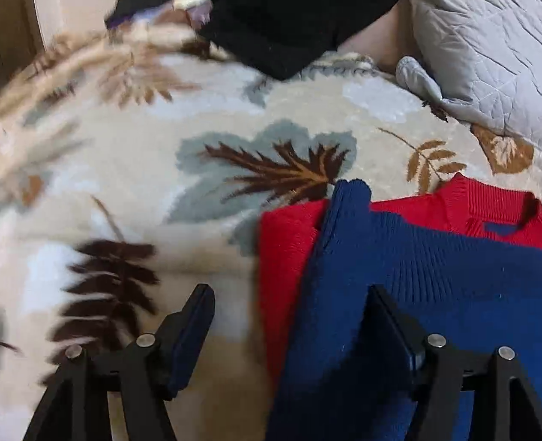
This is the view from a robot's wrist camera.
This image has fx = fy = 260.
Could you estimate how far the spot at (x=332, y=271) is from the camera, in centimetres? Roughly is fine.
11 centimetres
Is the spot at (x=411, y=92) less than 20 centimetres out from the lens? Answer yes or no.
No
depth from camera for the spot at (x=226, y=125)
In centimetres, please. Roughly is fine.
22 centimetres
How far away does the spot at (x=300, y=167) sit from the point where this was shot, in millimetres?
195 millimetres
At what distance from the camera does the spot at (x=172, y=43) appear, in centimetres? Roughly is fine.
28 centimetres
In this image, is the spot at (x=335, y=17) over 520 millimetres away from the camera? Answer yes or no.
No
